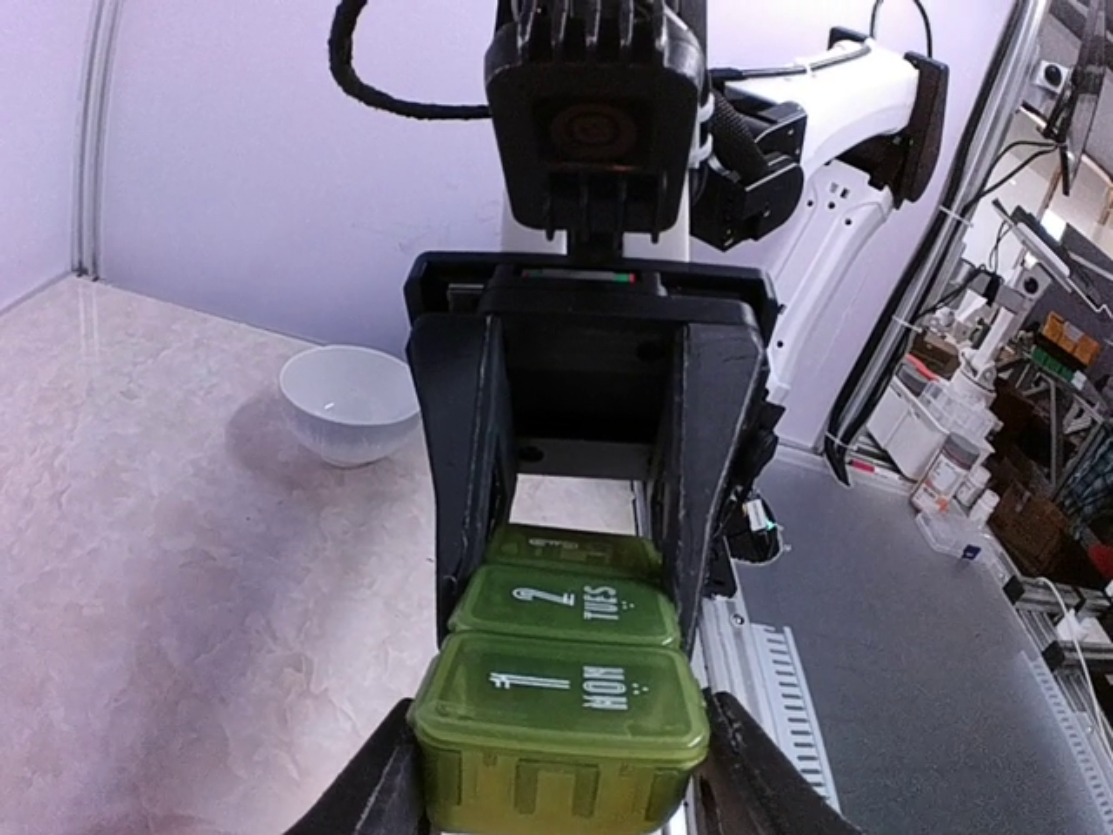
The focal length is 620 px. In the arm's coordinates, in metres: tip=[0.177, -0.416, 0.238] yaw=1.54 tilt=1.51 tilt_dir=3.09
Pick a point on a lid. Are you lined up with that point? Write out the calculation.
Lid: at (524, 601)
Spot straight below the gripper: (566, 722)
Error right in the picture ≈ -0.010 m
Error up in the picture ≈ 0.019 m
Picture right, in the arm's axes = (cos(yaw), sin(yaw)) = (cos(1.54), sin(1.54)) = (0.031, 1.000)
Picture up, in the arm's axes = (-sin(yaw), cos(yaw)) = (-1.000, 0.031)
Move = error right × picture right + error up × picture up = -0.010 × (0.031, 1.000) + 0.019 × (-1.000, 0.031) = (-0.019, -0.009) m
Goal = tip + move = (0.177, -0.416) + (-0.019, -0.009) = (0.158, -0.425) m
Length of the move = √((-0.019)² + (-0.009)²) = 0.021 m
Lined up (within 0.02 m)? 0.021 ≥ 0.02, so no
